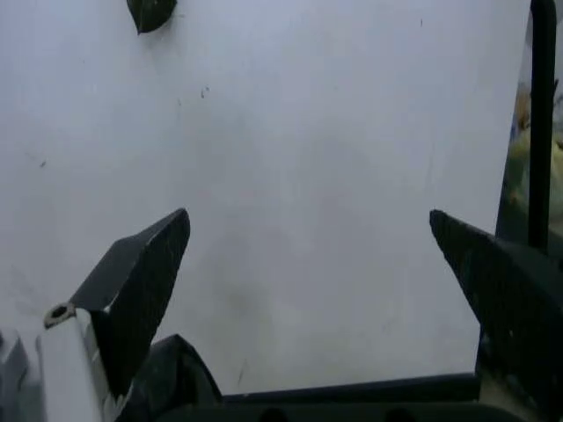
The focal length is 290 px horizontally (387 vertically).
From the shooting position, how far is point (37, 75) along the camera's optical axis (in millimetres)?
424

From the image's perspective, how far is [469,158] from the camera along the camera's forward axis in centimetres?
44.9

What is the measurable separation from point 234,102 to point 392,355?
1.508 feet

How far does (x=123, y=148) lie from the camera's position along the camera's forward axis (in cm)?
45.1

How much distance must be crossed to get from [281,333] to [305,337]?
0.048 meters

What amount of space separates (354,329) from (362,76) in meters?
0.338

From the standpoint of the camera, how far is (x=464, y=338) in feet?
1.779

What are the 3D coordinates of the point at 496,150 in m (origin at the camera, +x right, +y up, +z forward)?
(0.345, 0.075, 0.446)

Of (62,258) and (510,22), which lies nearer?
(510,22)

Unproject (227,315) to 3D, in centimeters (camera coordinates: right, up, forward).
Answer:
(-9.6, -14.2, 53.5)

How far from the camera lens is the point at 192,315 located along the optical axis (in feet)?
1.759

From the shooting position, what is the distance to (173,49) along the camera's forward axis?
0.409 metres

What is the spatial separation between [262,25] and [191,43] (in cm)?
10.4

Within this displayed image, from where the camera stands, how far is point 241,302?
0.527 m

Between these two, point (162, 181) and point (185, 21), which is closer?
point (185, 21)

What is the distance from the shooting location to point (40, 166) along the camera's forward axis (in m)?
0.463

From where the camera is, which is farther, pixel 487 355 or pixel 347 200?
pixel 487 355

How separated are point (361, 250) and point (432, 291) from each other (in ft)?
0.494

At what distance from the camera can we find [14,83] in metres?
0.429

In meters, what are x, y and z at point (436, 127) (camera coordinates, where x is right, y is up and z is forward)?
(0.243, 0.100, 0.435)

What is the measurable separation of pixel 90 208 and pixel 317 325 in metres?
0.431
